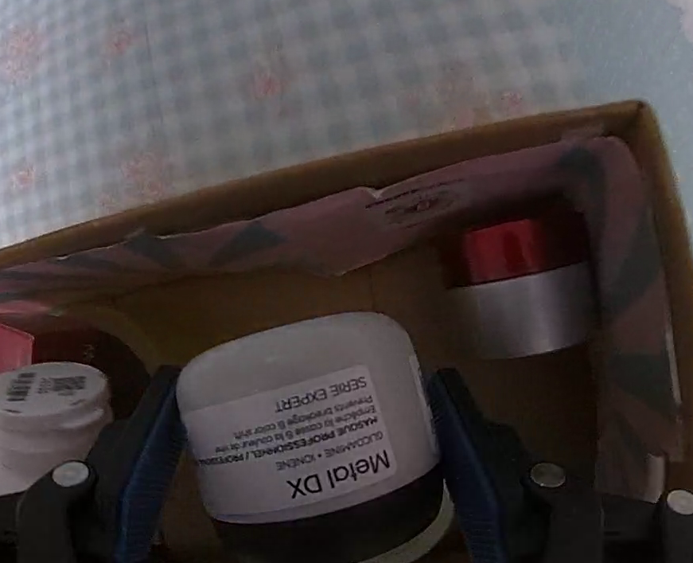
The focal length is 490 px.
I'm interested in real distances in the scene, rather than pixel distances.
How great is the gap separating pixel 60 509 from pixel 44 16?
314 mm

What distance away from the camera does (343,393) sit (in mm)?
86

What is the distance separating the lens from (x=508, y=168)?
4.38 inches

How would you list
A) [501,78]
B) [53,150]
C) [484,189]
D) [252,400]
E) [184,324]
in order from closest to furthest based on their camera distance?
[252,400] < [484,189] < [501,78] < [184,324] < [53,150]

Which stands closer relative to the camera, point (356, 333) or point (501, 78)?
point (356, 333)

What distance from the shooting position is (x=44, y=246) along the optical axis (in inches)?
4.98

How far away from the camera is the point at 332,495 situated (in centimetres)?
8.3

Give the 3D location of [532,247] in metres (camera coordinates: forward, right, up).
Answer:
(0.140, 0.056, 0.010)

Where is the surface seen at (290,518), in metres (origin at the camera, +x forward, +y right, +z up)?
(0.083, -0.010, -0.044)

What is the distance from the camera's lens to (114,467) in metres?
0.076

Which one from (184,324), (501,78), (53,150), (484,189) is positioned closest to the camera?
(484,189)

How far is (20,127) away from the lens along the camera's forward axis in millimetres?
244

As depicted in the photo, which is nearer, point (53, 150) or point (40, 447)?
point (40, 447)

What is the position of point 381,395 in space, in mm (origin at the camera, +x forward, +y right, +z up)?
(89, 7, -21)

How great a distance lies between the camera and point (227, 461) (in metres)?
0.088

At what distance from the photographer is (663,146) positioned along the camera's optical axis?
86mm

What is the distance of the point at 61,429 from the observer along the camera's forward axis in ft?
0.317

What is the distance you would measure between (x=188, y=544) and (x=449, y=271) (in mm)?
186

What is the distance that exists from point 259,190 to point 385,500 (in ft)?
0.239

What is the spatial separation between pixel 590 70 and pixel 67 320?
0.238 m

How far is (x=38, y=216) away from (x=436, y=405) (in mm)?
248

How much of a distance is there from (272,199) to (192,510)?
176 mm

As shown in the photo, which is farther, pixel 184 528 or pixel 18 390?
pixel 184 528
